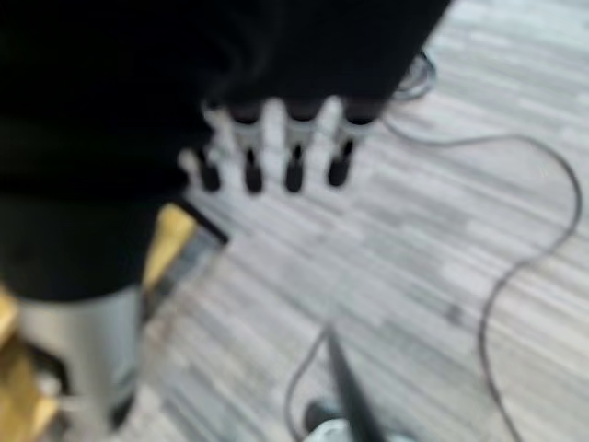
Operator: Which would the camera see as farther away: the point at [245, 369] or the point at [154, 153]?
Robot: the point at [245, 369]
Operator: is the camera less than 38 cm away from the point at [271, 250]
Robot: no
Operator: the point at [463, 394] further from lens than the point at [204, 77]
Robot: yes
